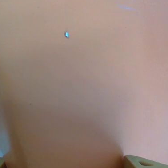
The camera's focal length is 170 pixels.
Forward distance along the gripper's pointing direction, fingertips to the paper at (78, 84)? Measure in metres. Number only.
0.016
If I want the fingers aimed exactly at the paper at (78, 84), how do I shift them without going forward? Measure in metres. Number only. Use signs: + is right and down.
[0.007, -0.040]
